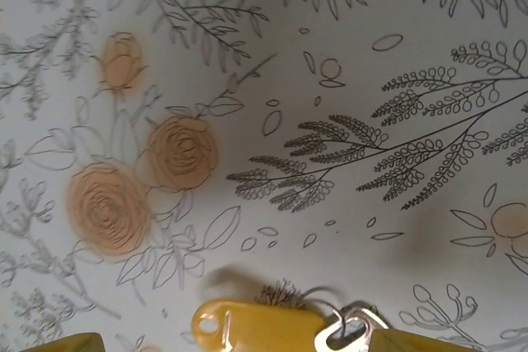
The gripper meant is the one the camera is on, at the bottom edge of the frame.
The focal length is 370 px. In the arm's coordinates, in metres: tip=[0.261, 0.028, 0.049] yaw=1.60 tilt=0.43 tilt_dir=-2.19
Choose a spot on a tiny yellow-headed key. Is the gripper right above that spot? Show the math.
Tiny yellow-headed key: at (250, 331)
Going straight down, the gripper lands at: (272, 290)
Gap right in the picture ≈ -0.006 m
Gap up in the picture ≈ -0.013 m
Picture right, in the arm's axes = (cos(yaw), sin(yaw)) = (cos(1.60), sin(1.60)) = (-0.029, 1.000)
Picture up, in the arm's axes = (-sin(yaw), cos(yaw)) = (-1.000, -0.029)
Move = gap right × picture right + gap up × picture up = -0.006 × (-0.029, 1.000) + (-0.013) × (-1.000, -0.029) = (0.013, -0.006) m
Goal = tip + move = (0.261, 0.028) + (0.013, -0.006) = (0.274, 0.022) m
Distance to move = √(0.013² + (-0.006)²) = 0.014 m
Lined up (within 0.02 m)? 0.014 < 0.02, so yes
